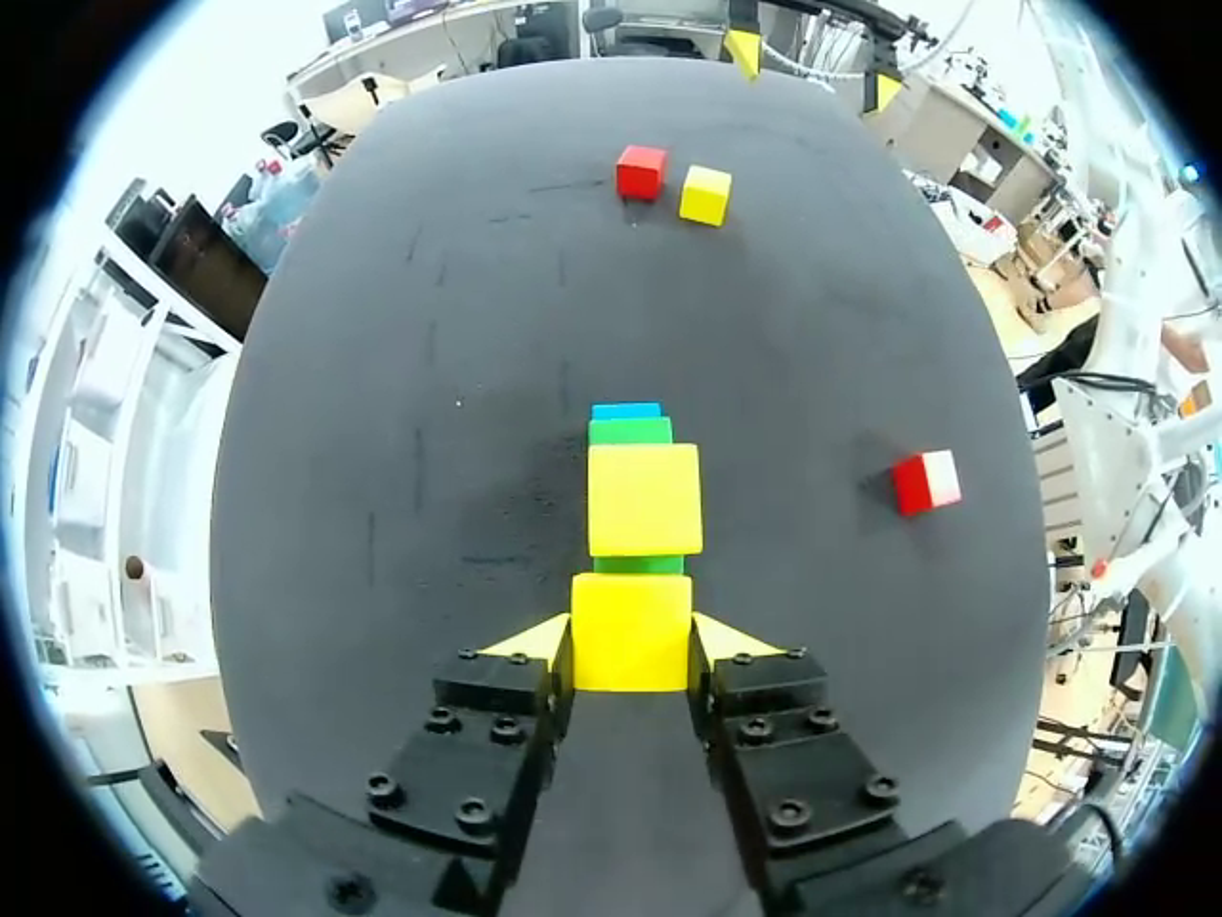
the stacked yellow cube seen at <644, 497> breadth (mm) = 30
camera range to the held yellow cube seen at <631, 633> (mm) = 102
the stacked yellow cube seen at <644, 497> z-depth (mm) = 108
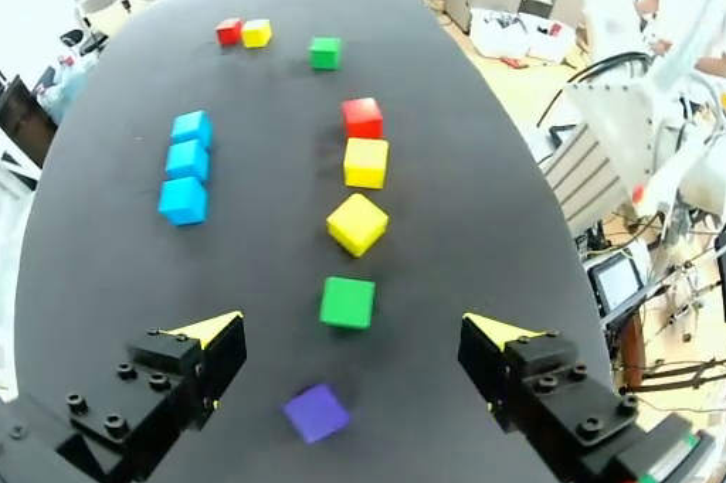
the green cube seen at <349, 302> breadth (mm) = 35
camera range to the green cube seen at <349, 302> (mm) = 186
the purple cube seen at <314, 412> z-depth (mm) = 152
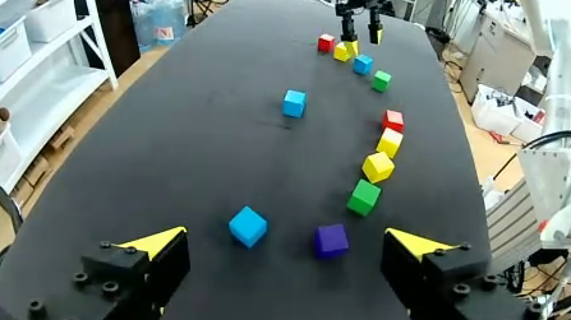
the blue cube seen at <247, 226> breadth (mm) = 38
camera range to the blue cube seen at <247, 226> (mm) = 279
